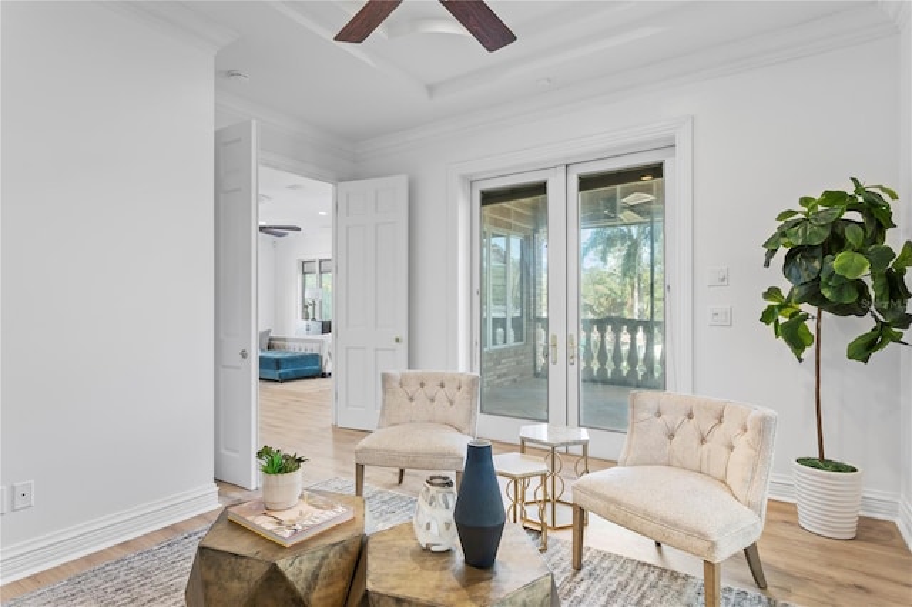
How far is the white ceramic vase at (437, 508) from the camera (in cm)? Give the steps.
Edge pixels: (434, 474), (435, 552)
True size ≈ 23.3 cm
Size in the image = sqrt((435 - 434)^2 + (552 - 474)^2) = 78 px
Focal length ≈ 510 px
Depth = focal length * true size / size in the image = 510 * 23.3 / 78 = 152.3 cm
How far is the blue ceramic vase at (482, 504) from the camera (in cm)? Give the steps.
Edge pixels: (467, 444), (493, 565)
True size ≈ 35.0 cm
Size in the image = sqrt((493 - 467)^2 + (565 - 444)^2) = 124 px
Depth = focal length * true size / size in the image = 510 * 35.0 / 124 = 144.0 cm
